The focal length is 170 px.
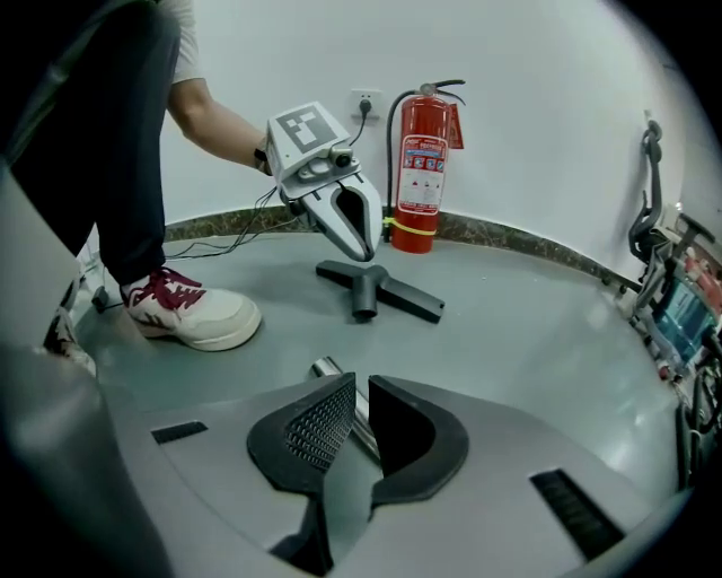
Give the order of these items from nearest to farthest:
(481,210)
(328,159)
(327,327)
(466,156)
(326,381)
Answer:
(326,381) < (328,159) < (327,327) < (466,156) < (481,210)

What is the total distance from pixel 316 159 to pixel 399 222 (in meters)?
0.347

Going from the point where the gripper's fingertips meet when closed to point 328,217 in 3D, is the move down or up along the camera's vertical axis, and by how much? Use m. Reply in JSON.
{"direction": "up", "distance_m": 0.139}

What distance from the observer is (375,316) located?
0.265 meters

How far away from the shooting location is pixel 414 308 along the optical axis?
0.936ft

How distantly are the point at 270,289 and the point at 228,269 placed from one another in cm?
18.4

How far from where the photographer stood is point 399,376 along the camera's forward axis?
202 millimetres

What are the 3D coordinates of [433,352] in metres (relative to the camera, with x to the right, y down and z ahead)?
(0.105, 0.091, 0.232)

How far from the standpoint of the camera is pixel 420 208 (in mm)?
418

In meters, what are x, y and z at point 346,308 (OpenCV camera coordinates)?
(-0.027, 0.032, 0.296)

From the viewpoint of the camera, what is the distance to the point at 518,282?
40.1cm

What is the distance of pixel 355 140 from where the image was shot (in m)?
0.416

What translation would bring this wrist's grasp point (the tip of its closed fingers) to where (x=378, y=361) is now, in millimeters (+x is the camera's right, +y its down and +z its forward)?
(29, 43, 113)

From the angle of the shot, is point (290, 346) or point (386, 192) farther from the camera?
point (386, 192)

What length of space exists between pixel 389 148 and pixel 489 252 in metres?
0.507

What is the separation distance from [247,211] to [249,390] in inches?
25.25

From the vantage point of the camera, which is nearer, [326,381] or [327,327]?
[326,381]

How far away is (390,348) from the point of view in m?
0.237

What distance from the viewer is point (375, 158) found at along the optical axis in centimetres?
44.9

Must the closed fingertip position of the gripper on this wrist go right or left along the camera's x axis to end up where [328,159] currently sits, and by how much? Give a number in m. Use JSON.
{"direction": "left", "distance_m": 0.034}

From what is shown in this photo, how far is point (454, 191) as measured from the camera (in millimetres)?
497

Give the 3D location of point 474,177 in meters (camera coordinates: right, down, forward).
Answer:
(0.383, -0.386, 0.457)

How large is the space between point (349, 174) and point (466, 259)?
45.7cm

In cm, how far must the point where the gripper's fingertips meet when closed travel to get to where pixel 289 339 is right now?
16.8

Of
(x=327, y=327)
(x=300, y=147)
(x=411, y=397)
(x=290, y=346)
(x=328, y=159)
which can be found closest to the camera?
(x=411, y=397)

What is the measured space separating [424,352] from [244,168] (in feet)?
2.564

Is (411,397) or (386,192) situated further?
(386,192)
